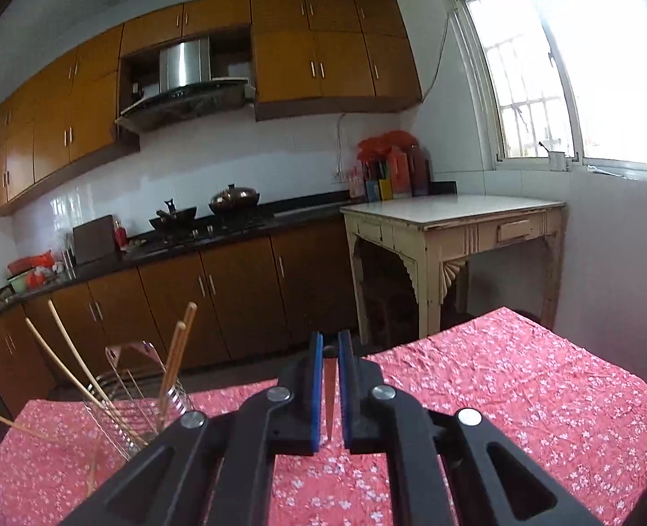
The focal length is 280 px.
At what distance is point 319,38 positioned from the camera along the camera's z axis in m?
1.36

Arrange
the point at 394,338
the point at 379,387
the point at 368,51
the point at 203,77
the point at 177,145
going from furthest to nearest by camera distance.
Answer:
the point at 177,145
the point at 368,51
the point at 203,77
the point at 394,338
the point at 379,387

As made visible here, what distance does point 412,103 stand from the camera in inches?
68.07

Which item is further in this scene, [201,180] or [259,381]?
[201,180]

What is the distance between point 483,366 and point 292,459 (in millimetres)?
336

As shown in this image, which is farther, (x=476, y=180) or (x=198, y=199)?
(x=198, y=199)

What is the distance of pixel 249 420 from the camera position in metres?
0.07

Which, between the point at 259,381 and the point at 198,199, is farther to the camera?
the point at 198,199

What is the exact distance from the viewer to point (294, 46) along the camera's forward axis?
134.4cm

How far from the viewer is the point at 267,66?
4.404ft

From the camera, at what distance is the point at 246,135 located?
1.76 metres

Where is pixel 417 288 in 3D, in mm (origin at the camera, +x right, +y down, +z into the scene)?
(283, 77, 804)

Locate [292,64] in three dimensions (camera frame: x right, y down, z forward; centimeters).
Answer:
(-19.6, -121.0, 137.4)

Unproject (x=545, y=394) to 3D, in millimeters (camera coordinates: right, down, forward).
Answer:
(332, 193, 281)

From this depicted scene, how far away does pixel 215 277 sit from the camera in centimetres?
137.3

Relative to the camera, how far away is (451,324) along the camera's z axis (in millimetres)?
1548

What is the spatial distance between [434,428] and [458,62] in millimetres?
1833

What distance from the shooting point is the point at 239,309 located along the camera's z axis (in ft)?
4.75

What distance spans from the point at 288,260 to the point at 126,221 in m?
1.30

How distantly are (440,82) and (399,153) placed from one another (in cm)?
58.6

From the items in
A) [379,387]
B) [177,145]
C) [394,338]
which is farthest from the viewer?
[177,145]

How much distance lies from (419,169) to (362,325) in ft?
3.62

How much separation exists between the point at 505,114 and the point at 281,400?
1.85 m
